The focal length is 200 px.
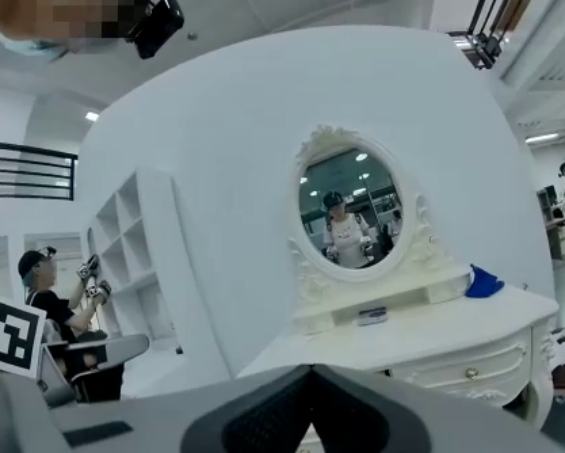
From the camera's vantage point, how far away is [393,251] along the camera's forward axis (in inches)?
30.01

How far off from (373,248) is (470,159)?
1.957 ft

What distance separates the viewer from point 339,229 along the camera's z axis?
88.4cm

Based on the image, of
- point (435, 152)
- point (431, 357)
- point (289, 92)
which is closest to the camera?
point (431, 357)

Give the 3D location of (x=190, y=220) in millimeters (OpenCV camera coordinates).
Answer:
(-571, -48, 1250)

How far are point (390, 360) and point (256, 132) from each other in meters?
1.16

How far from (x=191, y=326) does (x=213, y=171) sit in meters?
0.89

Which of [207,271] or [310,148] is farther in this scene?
[207,271]

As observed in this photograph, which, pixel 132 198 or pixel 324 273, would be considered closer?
pixel 324 273

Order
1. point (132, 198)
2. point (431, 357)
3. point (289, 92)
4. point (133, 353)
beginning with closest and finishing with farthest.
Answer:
point (133, 353) → point (431, 357) → point (289, 92) → point (132, 198)

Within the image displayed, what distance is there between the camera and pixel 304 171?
37.27 inches

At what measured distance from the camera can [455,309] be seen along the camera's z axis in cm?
47.6

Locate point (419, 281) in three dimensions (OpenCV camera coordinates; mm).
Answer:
(513, 195, 648)

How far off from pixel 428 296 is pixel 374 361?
0.36 meters

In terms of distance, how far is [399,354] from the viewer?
396 mm

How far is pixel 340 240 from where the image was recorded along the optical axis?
34.48 inches

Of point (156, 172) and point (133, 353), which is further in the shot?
point (156, 172)

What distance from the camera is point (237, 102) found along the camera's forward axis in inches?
45.89

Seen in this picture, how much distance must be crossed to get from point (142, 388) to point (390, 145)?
1.54 meters

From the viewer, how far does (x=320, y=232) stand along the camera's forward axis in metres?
0.92

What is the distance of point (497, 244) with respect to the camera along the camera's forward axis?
0.59 meters

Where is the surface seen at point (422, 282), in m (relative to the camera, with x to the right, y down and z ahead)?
(0.509, 0.194, 0.625)

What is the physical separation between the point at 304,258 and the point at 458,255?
0.67 meters
